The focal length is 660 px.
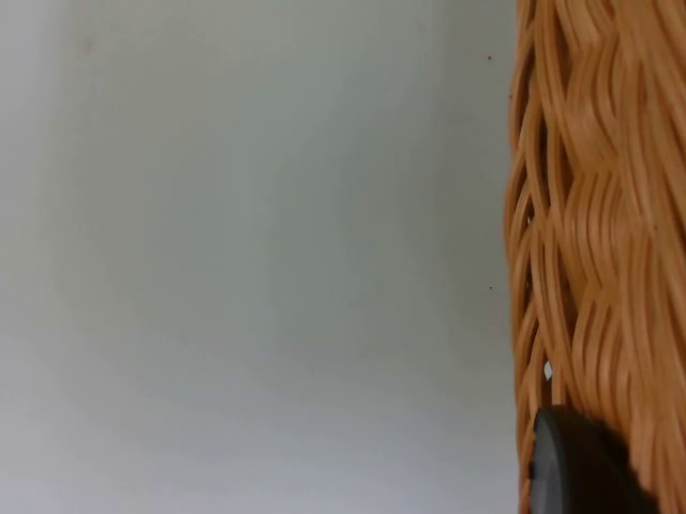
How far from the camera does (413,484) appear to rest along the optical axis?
0.295 metres

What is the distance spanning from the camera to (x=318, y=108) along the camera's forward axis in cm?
30.2

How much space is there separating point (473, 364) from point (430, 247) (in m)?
0.060

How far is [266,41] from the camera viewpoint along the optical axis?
0.973ft

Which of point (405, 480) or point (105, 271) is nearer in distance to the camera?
point (105, 271)

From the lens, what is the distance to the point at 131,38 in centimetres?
27.4

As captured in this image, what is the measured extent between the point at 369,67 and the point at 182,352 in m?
0.158

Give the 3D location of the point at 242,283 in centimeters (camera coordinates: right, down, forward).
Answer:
(-4.4, 0.6, 27.8)

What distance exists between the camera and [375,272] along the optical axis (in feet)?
0.990

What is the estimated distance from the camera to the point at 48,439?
0.798ft

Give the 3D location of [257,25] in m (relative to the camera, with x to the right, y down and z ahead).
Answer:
(-0.040, -0.109, 0.296)

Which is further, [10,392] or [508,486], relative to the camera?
[508,486]

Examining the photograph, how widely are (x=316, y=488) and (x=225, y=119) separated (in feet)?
0.533

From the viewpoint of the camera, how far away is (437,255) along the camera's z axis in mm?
315

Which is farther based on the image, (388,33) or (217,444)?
(388,33)

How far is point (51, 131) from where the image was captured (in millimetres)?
258

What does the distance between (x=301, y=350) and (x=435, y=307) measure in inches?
2.74

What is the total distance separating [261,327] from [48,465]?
0.094 m

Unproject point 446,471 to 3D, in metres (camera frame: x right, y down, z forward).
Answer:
(0.045, 0.093, 0.302)

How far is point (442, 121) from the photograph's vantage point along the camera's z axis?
0.326 meters

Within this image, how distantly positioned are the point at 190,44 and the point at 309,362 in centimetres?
14.6
